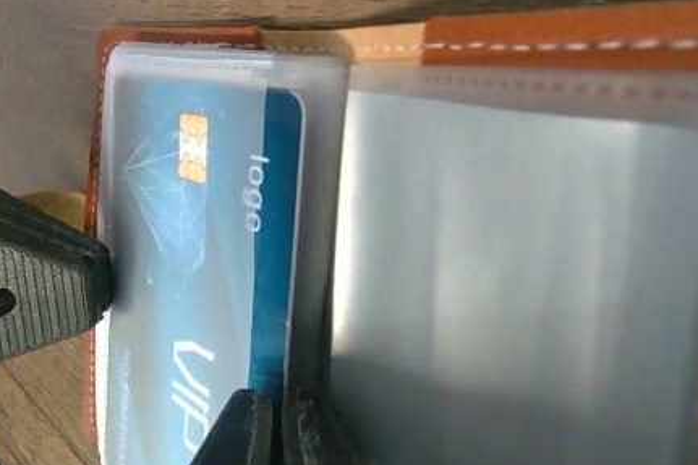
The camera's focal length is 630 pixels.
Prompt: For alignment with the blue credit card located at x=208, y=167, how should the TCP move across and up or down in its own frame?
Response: left: 0.011 m, up: 0.033 m

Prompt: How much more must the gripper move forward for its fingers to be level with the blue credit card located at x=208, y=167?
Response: 0.022 m

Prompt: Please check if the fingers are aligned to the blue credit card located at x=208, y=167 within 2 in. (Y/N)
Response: Y

